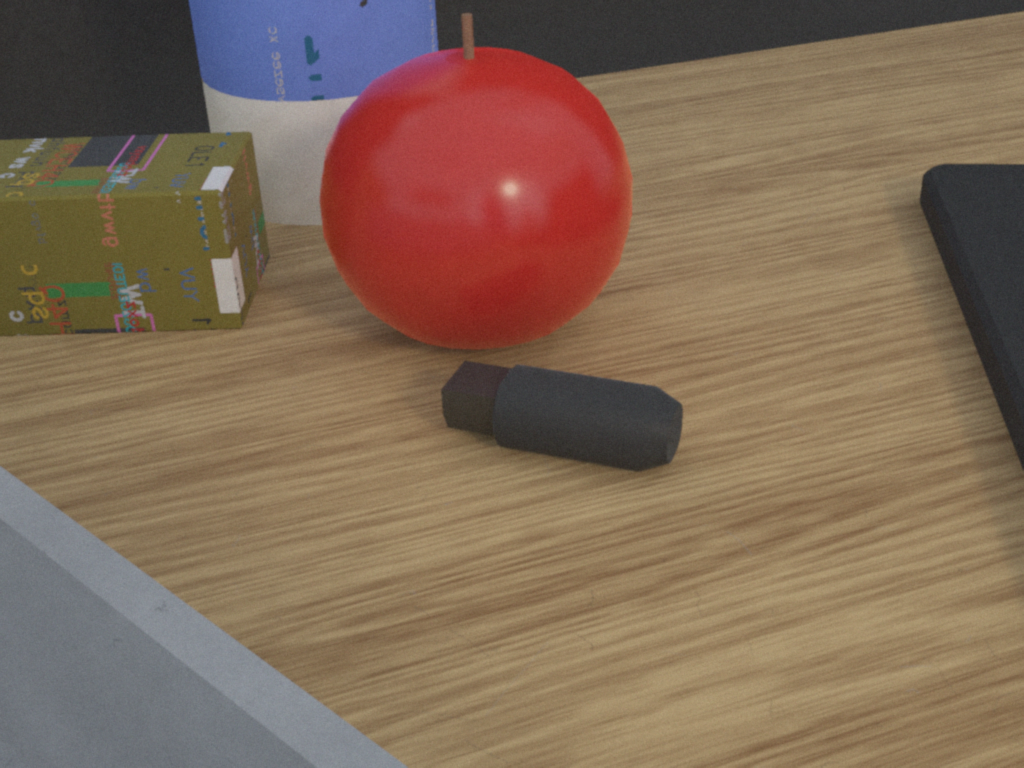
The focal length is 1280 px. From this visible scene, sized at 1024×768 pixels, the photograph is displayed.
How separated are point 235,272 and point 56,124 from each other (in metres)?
0.237

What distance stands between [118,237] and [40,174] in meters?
0.030

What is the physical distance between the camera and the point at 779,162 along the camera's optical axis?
0.434 metres

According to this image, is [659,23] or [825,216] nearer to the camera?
[825,216]

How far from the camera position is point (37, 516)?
165 mm

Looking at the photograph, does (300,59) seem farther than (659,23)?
No

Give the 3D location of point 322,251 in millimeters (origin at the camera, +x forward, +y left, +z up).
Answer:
(385, 57, 40)

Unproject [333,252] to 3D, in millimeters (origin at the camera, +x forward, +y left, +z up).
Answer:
(309, 43, 32)

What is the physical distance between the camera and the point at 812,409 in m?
0.298

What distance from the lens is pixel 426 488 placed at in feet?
0.908

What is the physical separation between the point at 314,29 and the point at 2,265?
11.1cm

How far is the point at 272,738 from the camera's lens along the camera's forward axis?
132mm

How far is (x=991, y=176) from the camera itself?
1.263 feet

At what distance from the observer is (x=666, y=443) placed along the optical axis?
27.0 centimetres

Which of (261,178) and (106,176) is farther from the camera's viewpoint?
(261,178)

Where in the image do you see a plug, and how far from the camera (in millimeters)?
[565,414], 274 millimeters

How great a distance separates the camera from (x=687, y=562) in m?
0.252

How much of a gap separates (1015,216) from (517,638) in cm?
21.0
